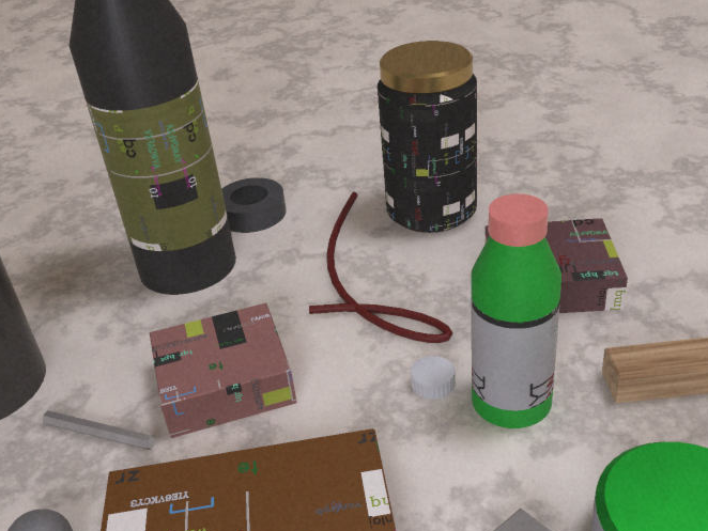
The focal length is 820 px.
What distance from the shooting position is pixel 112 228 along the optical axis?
0.702m

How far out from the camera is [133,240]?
600mm

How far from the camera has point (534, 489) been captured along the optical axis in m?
0.441

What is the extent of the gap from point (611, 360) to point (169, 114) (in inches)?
12.57

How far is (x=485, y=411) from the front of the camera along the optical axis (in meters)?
0.481

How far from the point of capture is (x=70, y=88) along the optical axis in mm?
967

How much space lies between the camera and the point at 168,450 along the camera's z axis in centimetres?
48.8

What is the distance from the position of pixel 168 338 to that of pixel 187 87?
6.52 inches

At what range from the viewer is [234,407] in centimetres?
49.6

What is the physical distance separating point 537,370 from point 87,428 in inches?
10.71

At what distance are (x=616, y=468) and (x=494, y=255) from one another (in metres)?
0.122

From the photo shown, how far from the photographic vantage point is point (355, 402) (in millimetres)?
507

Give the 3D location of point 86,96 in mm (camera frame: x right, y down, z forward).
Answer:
(-176, -111, 541)

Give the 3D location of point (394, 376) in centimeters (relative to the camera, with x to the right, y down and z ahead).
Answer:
(2.6, 7.1, 52.2)
